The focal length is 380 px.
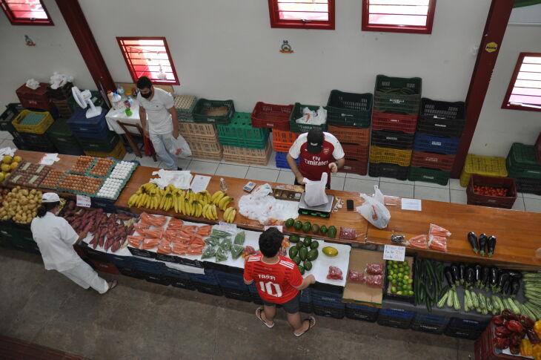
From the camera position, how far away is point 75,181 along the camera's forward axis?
20.3 feet

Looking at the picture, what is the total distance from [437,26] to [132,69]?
558 centimetres

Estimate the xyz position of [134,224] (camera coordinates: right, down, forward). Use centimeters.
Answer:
(-201, 66, 567)

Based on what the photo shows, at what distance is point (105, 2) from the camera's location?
22.3ft

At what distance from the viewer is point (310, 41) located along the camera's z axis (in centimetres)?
627

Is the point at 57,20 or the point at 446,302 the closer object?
the point at 446,302

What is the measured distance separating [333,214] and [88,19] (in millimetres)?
5786

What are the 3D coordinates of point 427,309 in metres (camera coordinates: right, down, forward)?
(1.85, 1.53, 4.53)

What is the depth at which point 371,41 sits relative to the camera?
19.7 ft

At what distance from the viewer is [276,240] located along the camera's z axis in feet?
12.8

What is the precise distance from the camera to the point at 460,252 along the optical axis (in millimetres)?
4578

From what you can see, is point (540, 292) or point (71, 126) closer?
point (540, 292)

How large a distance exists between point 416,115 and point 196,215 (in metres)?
3.72

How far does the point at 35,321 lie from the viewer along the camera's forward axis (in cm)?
585

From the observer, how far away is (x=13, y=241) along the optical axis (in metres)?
6.62

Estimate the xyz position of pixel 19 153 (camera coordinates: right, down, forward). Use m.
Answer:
(-4.61, -0.49, 7.06)

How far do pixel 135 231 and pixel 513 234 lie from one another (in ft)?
16.4

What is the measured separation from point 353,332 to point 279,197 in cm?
209

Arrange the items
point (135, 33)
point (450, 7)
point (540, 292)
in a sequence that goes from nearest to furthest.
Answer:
1. point (540, 292)
2. point (450, 7)
3. point (135, 33)

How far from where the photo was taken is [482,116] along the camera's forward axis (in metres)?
6.27

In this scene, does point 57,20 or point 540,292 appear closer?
point 540,292

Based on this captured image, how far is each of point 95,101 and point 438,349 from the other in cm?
751

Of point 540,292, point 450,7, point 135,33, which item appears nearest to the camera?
point 540,292
